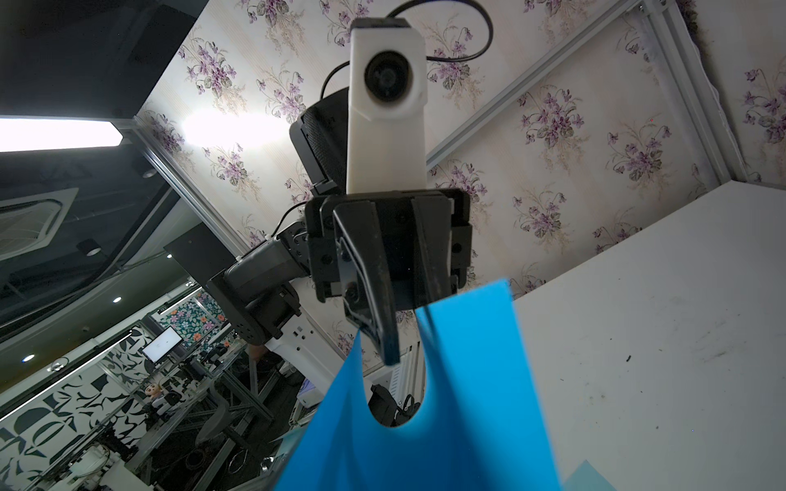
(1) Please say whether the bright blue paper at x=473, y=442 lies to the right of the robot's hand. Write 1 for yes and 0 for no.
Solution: 1
